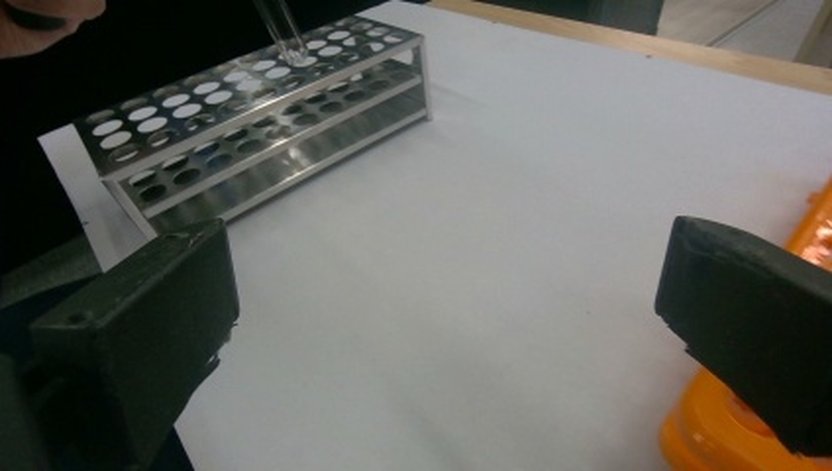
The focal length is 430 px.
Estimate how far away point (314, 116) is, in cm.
31.7
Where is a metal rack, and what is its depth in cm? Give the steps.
Position in the image: (197, 169)
Opposite edges: (106, 187), (424, 65)
Apparent size = sqrt((424 - 106)^2 + (187 - 65)^2) = 341 px
Actual size ≈ 24.1 cm
Distance from the camera = focal length * actual size / apparent size = 430 * 24.1 / 341 = 30.4 cm
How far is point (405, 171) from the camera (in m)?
0.329
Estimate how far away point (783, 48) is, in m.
1.817
